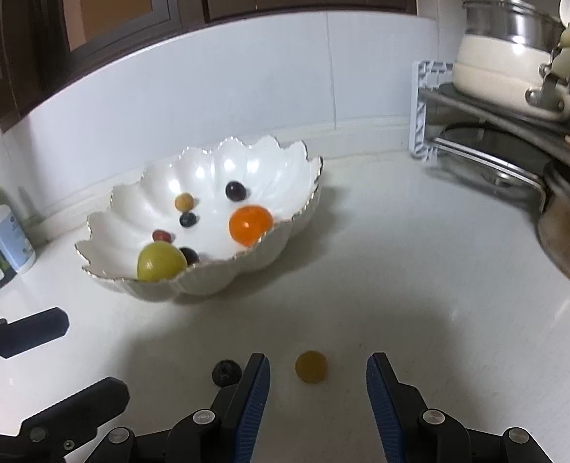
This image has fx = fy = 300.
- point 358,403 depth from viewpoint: 17 centimetres
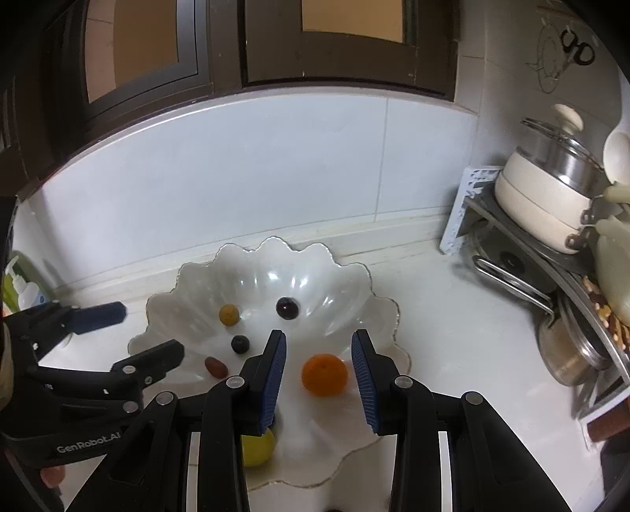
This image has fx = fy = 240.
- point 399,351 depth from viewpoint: 20 centimetres
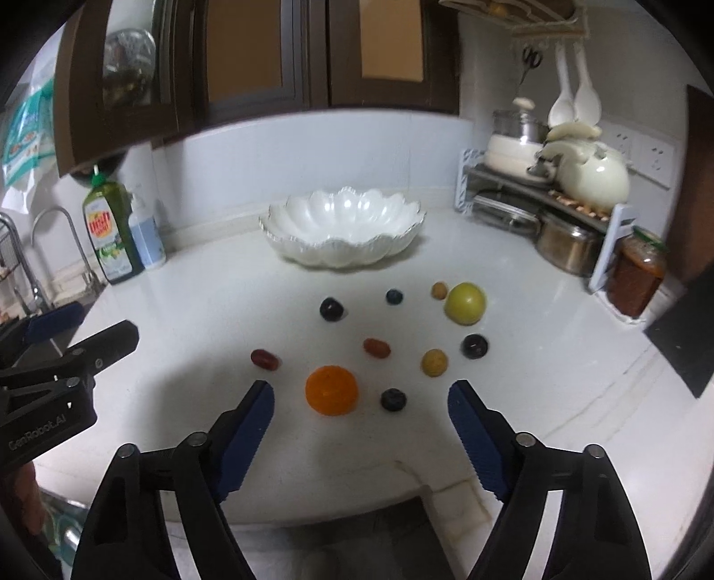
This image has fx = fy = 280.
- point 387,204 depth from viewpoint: 53 centimetres
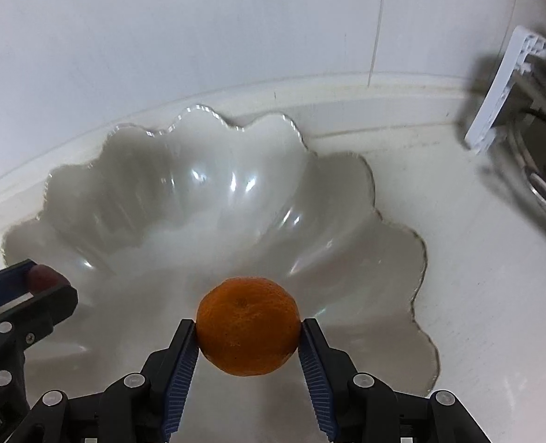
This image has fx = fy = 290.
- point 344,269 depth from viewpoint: 17 centimetres
